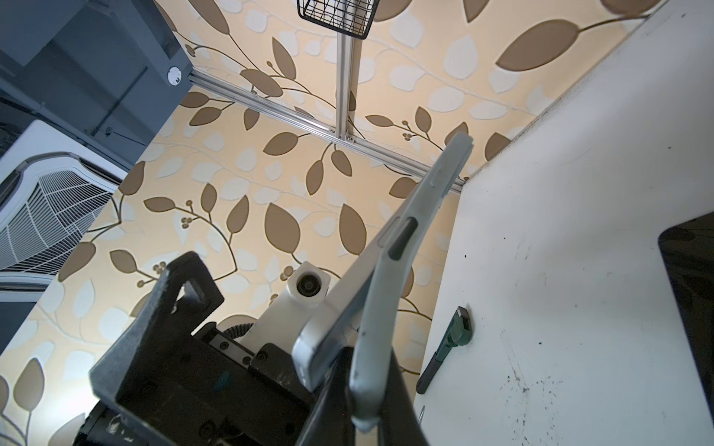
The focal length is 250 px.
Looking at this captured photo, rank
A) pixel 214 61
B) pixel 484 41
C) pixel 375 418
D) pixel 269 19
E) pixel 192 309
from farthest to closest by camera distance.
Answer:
pixel 214 61 → pixel 269 19 → pixel 484 41 → pixel 192 309 → pixel 375 418

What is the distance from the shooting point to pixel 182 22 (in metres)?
0.656

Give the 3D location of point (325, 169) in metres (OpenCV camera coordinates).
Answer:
(-0.132, -0.145, 0.809)

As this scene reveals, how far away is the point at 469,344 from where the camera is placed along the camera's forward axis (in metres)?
0.451

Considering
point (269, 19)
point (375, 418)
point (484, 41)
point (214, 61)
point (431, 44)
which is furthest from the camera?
point (214, 61)

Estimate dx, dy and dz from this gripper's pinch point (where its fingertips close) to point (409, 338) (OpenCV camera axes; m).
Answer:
(0.123, 0.267, 0.606)

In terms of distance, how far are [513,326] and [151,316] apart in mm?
409

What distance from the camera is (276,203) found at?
75.6 cm

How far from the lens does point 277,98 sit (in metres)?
0.794

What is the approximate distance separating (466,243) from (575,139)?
30.0 cm

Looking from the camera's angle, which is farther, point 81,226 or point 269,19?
point 81,226

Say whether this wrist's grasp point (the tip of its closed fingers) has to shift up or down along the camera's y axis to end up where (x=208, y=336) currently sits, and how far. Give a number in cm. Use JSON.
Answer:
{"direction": "down", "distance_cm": 3.1}

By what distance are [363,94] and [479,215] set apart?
405 millimetres

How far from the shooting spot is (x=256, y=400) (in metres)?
0.161

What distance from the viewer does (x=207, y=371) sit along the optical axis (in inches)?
6.41

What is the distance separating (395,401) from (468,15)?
20.74 inches

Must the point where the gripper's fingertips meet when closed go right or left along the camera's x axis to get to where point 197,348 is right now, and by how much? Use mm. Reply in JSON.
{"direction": "left", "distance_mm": 113}

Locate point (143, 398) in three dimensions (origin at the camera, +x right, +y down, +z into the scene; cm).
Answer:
(-11.7, 8.9, 13.2)

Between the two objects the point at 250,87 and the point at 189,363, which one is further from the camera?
the point at 250,87

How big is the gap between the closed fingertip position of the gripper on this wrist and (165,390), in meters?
0.126

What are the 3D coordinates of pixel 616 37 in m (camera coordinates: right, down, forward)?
(0.371, -0.250, 0.371)

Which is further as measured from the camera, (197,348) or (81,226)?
(81,226)

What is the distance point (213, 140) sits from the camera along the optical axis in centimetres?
78.6

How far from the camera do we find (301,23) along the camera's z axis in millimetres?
536

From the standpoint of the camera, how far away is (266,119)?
2.728 feet

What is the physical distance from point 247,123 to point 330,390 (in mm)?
902

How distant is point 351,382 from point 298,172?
2.551ft
